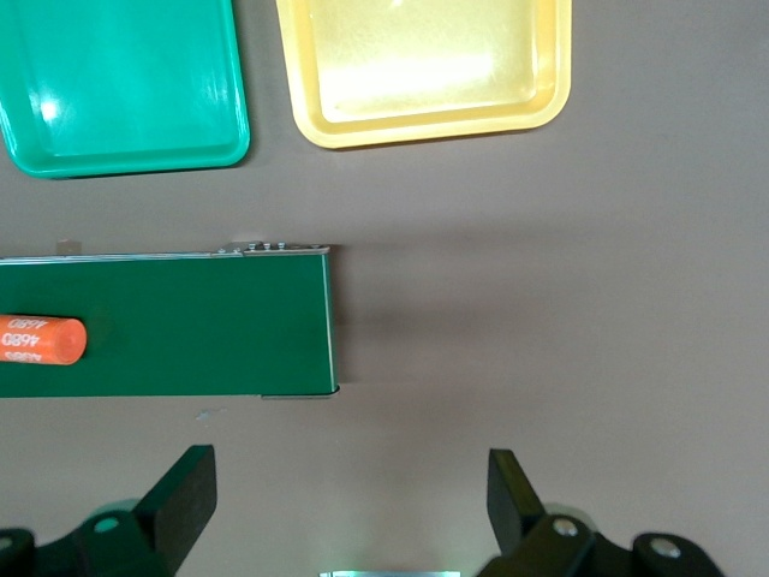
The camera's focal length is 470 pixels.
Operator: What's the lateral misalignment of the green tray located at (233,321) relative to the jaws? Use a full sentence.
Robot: Relative to the jaws, the side-to-side position of the green tray located at (233,321) is 14.2cm to the left.
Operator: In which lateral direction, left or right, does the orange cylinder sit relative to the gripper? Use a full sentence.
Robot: To bring the tool in line with the orange cylinder, nudge it left.
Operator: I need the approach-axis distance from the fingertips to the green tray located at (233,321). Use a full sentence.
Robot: In the gripper's forward direction, the gap from the tips to the green tray located at (233,321) measures 30.9cm.
